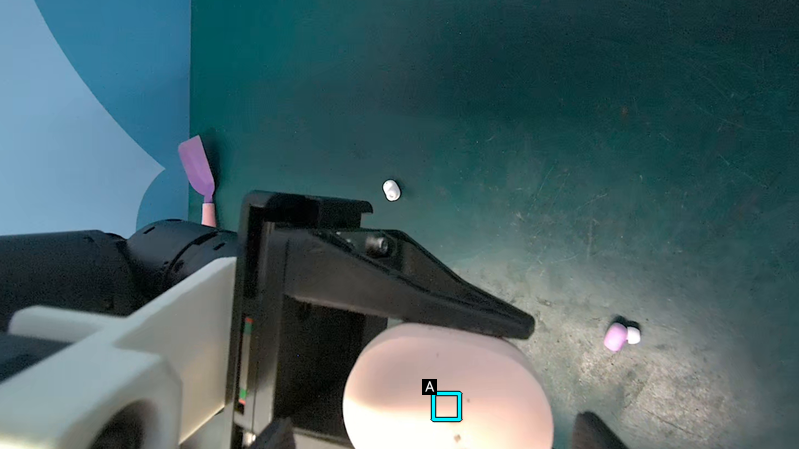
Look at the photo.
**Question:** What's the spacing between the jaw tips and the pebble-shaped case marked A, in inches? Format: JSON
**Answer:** {"result_in": 0.4}

